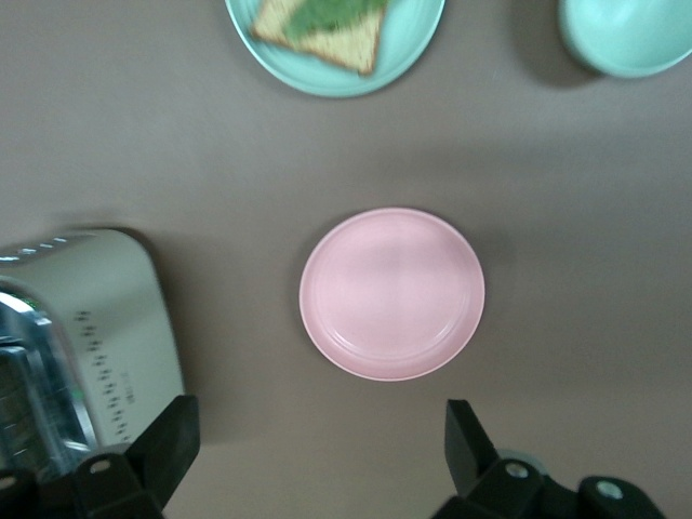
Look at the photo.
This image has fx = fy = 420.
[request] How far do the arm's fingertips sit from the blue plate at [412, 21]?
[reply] About 0.367 meters.
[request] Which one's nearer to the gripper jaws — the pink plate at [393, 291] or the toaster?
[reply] Go with the toaster.
